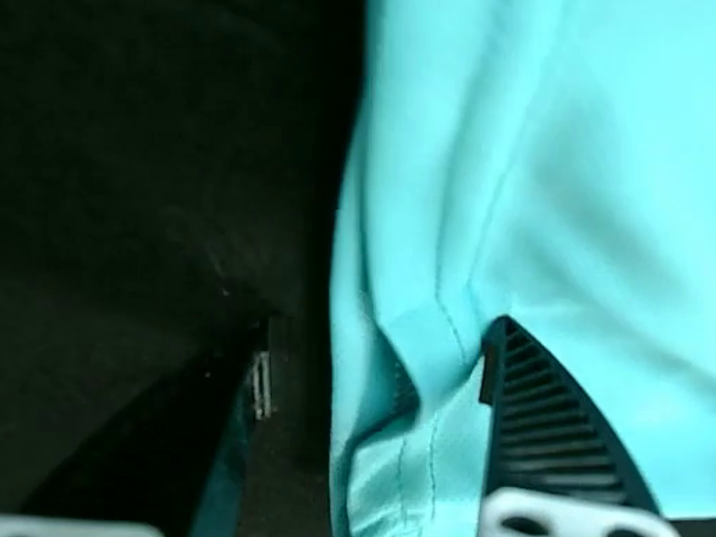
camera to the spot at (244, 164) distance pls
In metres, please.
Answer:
~0.123 metres
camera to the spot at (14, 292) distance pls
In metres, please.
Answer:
~0.133 metres
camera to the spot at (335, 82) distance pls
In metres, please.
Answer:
~0.118 metres
